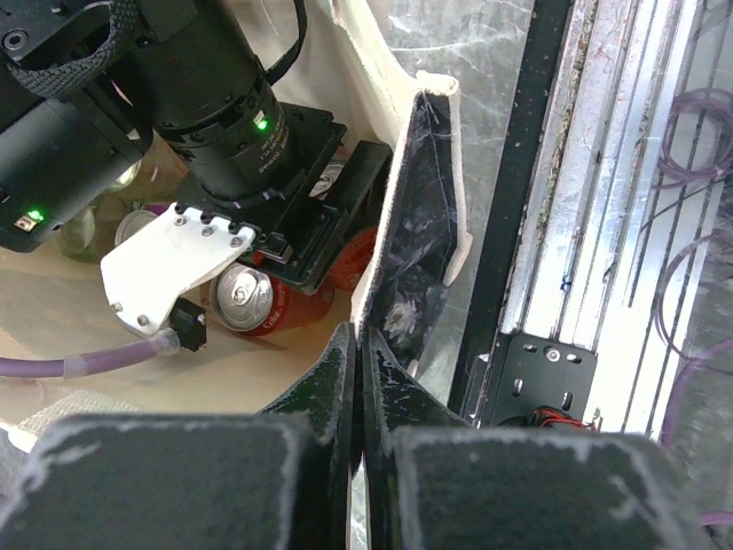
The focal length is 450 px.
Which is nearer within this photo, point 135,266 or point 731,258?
point 135,266

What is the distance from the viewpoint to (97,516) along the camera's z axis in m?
0.030

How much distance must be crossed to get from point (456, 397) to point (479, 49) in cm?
31.2

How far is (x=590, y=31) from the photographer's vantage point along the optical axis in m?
0.371

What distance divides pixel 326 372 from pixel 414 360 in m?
0.294

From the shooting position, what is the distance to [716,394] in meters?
0.351

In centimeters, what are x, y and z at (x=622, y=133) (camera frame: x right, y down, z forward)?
(21.0, -11.8, 36.3)

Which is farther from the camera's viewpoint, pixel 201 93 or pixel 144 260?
pixel 144 260

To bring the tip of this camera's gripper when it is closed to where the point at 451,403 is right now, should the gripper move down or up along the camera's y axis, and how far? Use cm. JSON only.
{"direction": "down", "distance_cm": 9.7}

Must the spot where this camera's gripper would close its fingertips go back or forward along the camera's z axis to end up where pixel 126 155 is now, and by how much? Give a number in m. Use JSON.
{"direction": "forward", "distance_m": 0.024}

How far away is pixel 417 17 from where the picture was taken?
1.343ft

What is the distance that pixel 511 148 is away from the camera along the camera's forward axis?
39.1 cm

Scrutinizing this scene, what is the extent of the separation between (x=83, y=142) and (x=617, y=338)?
1.263 feet

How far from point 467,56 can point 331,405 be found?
396mm

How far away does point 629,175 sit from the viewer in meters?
0.362

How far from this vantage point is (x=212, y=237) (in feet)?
0.764

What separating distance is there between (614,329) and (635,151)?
5.73 inches

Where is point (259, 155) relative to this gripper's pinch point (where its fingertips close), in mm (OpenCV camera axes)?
(-52, -78, 66)

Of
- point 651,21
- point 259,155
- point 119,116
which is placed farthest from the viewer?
point 651,21

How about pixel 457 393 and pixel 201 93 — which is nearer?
pixel 201 93

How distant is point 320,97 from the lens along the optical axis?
0.882ft

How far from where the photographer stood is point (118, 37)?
0.138m

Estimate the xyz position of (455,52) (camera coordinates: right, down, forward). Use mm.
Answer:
(81, -203, 400)

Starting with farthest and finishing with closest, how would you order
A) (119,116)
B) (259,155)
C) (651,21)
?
(651,21) → (259,155) → (119,116)

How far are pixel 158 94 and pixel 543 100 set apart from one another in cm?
32.7

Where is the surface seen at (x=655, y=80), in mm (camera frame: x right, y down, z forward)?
(233, -158, 355)

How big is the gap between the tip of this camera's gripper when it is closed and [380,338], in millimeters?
20
